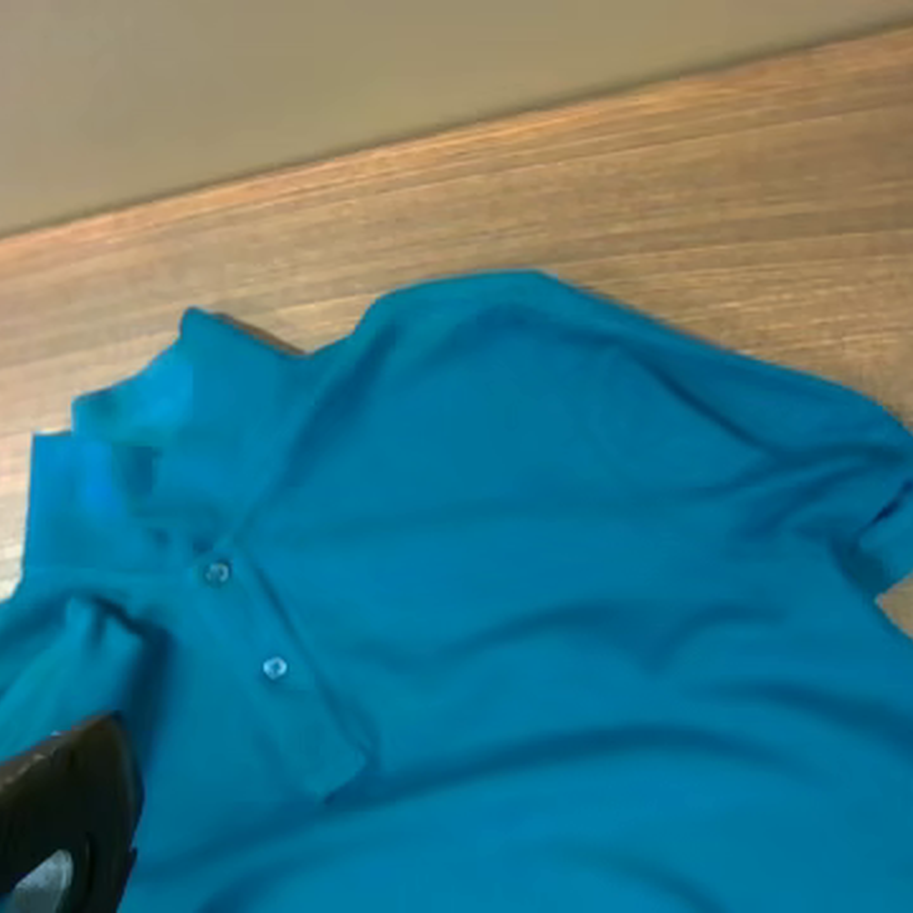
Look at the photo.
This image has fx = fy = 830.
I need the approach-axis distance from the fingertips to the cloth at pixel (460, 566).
About 10.6 inches, forward only.

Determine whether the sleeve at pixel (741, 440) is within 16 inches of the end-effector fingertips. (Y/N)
Y.

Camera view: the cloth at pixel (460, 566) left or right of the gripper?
Looks like left.

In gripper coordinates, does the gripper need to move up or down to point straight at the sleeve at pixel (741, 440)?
It's down.

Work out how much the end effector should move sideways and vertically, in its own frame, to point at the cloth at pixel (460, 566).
Go 1.8 inches to the left and 5.7 inches down.

